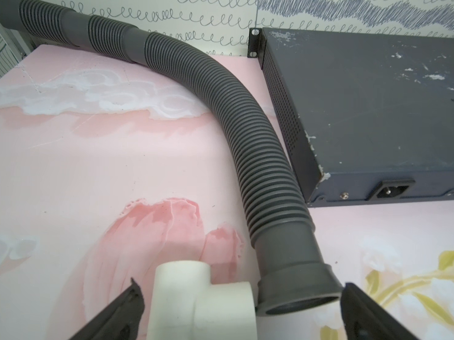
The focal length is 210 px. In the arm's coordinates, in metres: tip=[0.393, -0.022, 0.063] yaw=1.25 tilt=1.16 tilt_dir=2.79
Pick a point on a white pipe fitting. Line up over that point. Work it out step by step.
White pipe fitting: at (201, 324)
Going straight down, the gripper lands at: (240, 304)
Error right in the image ≈ -0.019 m
Error up in the image ≈ -0.009 m
Image right, in the arm's axes = (cos(yaw), sin(yaw)) = (cos(1.25), sin(1.25)) = (0.315, 0.949)
Image up, in the arm's axes = (-sin(yaw), cos(yaw)) = (-0.949, 0.315)
Move = error right × image right + error up × image up = -0.019 × (0.315, 0.949) + (-0.009) × (-0.949, 0.315) = (0.003, -0.021) m
Goal = tip + move = (0.393, -0.022) + (0.003, -0.021) = (0.396, -0.043) m
Distance to move = √(0.003² + (-0.021)²) = 0.021 m
Already lined up (within 0.02 m)? 0.021 ≥ 0.02, so no
